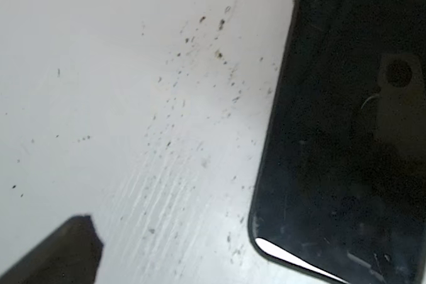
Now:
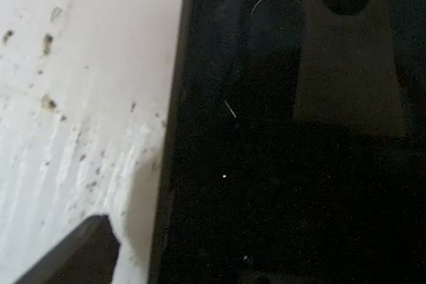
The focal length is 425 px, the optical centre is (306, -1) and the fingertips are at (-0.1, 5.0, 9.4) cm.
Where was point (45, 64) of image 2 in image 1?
[219, 34]
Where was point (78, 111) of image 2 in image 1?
[233, 59]
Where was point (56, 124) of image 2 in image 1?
[221, 65]
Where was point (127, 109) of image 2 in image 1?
[258, 60]
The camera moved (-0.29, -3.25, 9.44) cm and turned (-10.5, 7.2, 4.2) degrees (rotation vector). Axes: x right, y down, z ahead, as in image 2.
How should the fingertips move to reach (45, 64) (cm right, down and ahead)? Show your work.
In image 1: (219, 34)
Lens distortion: small
Without the rotation = (219, 34) rotated by (10.5, -7.2, -4.2) degrees = (161, -36)
Shift in x = 161 − 45 = 116 px
Pixels from centre = 161 − 306 = -145 px
Depth = (focal length × move right − pixels from centre × move ahead) ÷ shift = (425 × (-0.29) − (-145) × 9.44) ÷ 116 = (-123.25 − (-1368.8)) ÷ 116 = 1245.55 ÷ 116 = 10.7 cm
Right of the camera = (x − centre x) × depth ÷ focal length = (45 − 306) × 10.7 ÷ 425 = -6.6 cm
Down from the camera = (y − centre y) × depth ÷ focal length = (64 − (-1)) × 10.7 ÷ 425 = 1.6 cm
Offset = (right, down, depth) − fingertips = (-6.6, 1.6, 10.7) − (-0.1, 5.0, 9.4) = (-6.5, -3.4, 1.3) cm
Between the fingers? no
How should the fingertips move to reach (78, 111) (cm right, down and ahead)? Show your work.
In image 1: (233, 59)
Lens distortion: small
Without the rotation = (233, 59) rotated by (10.5, -7.2, -4.2) degrees = (179, -11)
Shift in y = -11 − 111 = -122 px
Pixels from centre = -11 − (-1) = -10 px
Depth = (focal length × move down − pixels from centre × move ahead) ÷ shift = (425 × (-3.25) − (-10) × 9.44) ÷ (-122) = (-1381.25 − (-94.4)) ÷ (-122) = -1286.85 ÷ (-122) = 10.5 cm
Right of the camera ≈ -5.6 cm
Down from the camera ≈ 2.6 cm
Offset = (right, down, depth) − fingertips = (-5.6, 2.6, 10.5) − (-0.1, 5.0, 9.4) = (-5.5, -2.4, 1.1) cm
Between the fingers? no
